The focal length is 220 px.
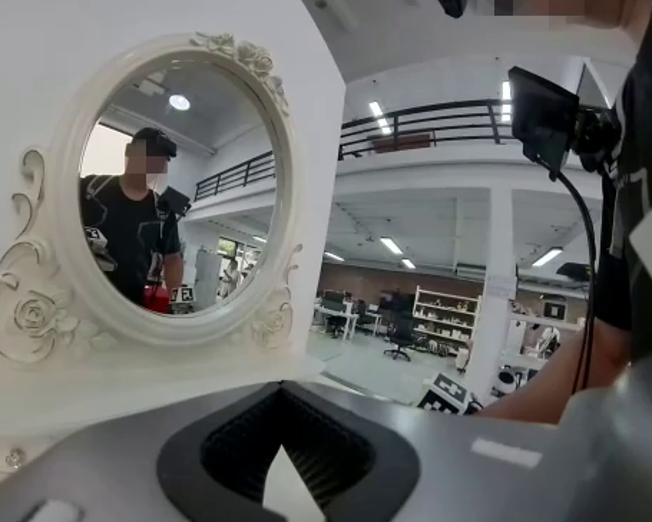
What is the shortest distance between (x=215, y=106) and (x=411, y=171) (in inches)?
103.54

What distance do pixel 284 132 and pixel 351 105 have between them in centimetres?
459.8

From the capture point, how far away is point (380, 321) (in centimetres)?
574.3

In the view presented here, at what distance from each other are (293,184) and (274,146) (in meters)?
0.121

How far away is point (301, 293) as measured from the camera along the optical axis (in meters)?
0.667

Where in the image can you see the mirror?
(171, 210)

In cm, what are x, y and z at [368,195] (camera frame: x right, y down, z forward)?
(61.7, -91.6, 305.9)

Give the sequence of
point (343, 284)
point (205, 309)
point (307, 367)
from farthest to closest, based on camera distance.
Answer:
point (343, 284) → point (307, 367) → point (205, 309)

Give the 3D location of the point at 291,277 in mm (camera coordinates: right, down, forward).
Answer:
(-96, 46, 600)

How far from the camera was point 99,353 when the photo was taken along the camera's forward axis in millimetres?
207

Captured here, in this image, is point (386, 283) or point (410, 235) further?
point (386, 283)

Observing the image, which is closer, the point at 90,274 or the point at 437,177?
the point at 90,274

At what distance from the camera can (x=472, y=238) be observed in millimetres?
4029

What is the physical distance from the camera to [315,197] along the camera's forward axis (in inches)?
28.16

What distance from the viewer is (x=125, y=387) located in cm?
21.3

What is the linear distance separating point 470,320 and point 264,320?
261.67 inches

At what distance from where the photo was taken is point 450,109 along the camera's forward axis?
2640 mm

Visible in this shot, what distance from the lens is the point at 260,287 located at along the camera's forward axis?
1.652 feet
